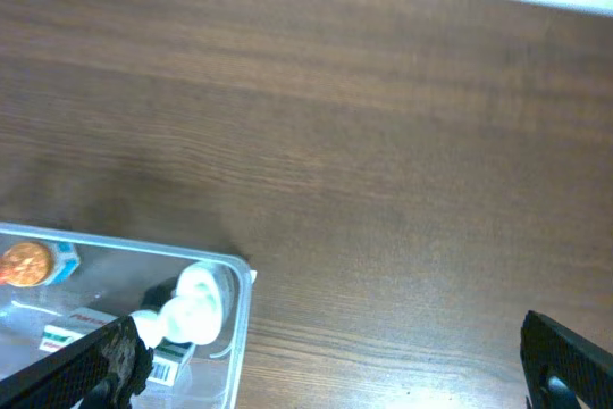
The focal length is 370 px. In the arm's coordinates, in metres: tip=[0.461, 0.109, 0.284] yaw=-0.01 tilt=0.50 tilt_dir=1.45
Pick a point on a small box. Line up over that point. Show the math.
Small box: pixel (74, 325)
Where the gripper would land: (301, 254)
Offset right in the picture ≈ -0.206 m
Offset up in the picture ≈ -0.063 m
Picture right, in the arm's axes = (cos(yaw), sin(yaw)) = (cos(-0.01), sin(-0.01)) = (1.000, -0.010)
Picture up, in the arm's axes = (-sin(yaw), cos(yaw)) = (0.010, 1.000)
Move = offset right · picture right + offset up · picture up = -0.206 · (1.000, -0.010) + (-0.063) · (0.010, 1.000) = (-0.207, -0.061) m
Goal = tip + move = (0.461, 0.109) + (-0.207, -0.061) = (0.254, 0.048) m
Distance to move = √((-0.207)² + (-0.061)²) = 0.216 m
Lined up before the move (within 0.02 m)? 0.216 ≥ 0.02, so no
